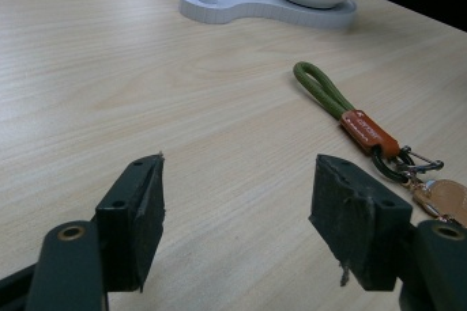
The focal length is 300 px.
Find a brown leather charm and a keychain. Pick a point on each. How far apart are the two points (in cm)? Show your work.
Brown leather charm: at (371, 136), depth ≈ 18.4 cm
Keychain: at (443, 196), depth ≈ 16.5 cm
Gap in the image plane ≈ 4.6 cm
Depth gap = 18.4 - 16.5 = 1.9 cm
Distance = sqrt(gap in the image plane^2 + depth gap^2) = sqrt(4.6^2 + 1.9^2) = 5.0 cm
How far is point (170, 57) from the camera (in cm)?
23.5
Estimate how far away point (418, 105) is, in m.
0.250
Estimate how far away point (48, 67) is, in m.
0.199
